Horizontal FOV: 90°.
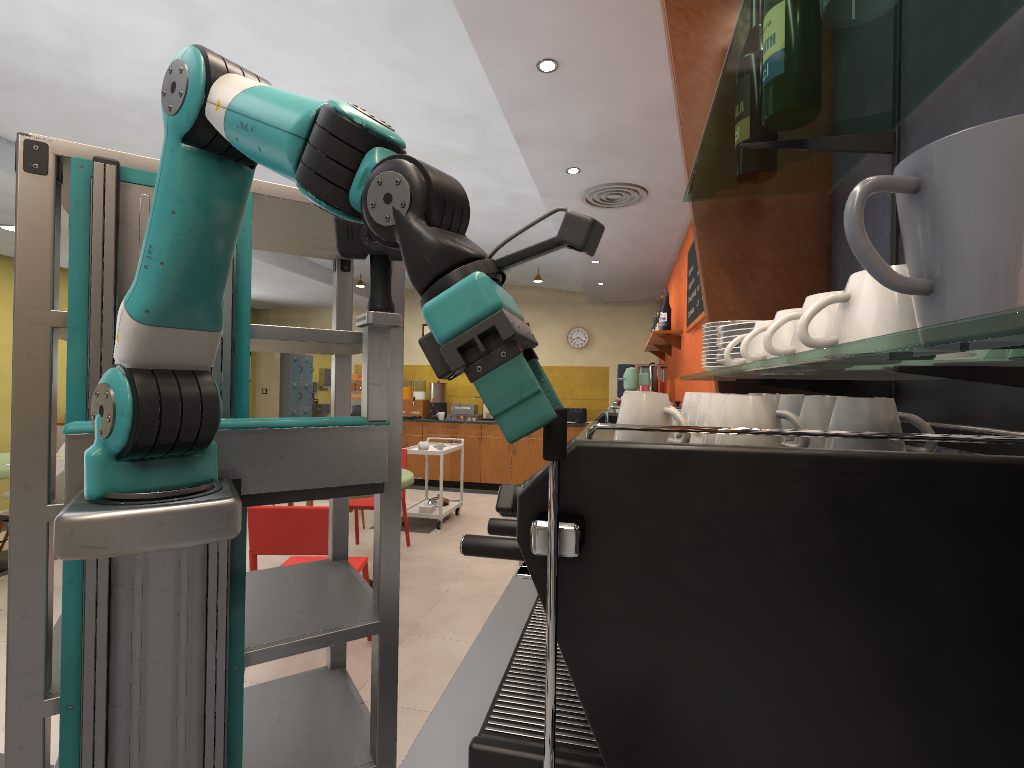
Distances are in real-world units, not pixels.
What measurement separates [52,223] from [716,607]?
0.910m

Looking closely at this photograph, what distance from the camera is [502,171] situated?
3091 millimetres

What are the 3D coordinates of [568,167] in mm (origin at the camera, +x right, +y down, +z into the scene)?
(294, -1127, 2662)

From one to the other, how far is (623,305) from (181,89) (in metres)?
6.542

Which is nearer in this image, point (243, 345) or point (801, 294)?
point (243, 345)

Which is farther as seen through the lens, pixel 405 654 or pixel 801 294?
pixel 405 654

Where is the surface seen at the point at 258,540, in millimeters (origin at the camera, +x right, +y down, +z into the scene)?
(-1079, 666, 2178)

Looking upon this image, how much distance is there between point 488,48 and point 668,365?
12.748 ft

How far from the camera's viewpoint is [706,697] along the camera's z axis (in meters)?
0.407

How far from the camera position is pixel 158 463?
612 mm

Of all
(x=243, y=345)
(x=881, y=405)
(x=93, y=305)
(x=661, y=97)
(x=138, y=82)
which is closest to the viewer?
(x=881, y=405)

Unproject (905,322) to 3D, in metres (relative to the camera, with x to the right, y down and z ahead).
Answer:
(0.257, -0.040, 0.334)

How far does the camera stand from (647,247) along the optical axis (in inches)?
163.44

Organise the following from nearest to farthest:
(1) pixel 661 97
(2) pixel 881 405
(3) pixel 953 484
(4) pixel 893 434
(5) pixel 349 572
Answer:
(3) pixel 953 484 < (4) pixel 893 434 < (2) pixel 881 405 < (5) pixel 349 572 < (1) pixel 661 97

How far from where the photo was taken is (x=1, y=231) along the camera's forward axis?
3.957 metres

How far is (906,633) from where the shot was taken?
37.7 centimetres

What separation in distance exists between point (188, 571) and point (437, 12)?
185.8 cm

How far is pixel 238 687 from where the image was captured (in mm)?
798

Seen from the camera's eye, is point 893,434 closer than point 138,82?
Yes

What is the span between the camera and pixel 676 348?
432.2 centimetres

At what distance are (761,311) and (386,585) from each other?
89.8cm

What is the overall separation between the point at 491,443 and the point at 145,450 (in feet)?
19.518

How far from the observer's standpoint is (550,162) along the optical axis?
260.6 cm
